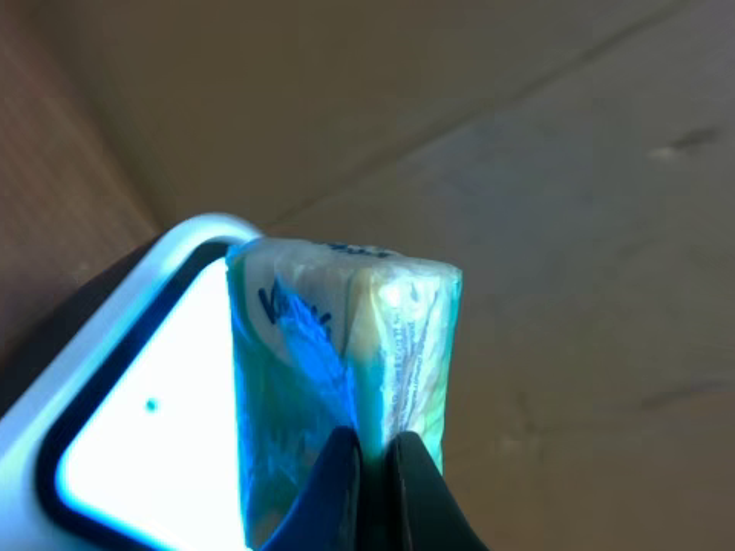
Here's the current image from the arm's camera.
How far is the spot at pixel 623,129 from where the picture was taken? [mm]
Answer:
Roughly 178 millimeters.
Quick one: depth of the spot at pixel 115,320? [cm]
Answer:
Roughly 12.3 centimeters.
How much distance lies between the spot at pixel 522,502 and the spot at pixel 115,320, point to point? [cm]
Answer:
Roughly 20.9 centimeters.
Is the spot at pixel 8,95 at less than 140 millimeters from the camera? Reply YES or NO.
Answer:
NO.
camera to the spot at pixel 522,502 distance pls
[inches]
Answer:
Roughly 9.5 inches.
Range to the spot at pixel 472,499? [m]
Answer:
Roughly 0.251 meters.
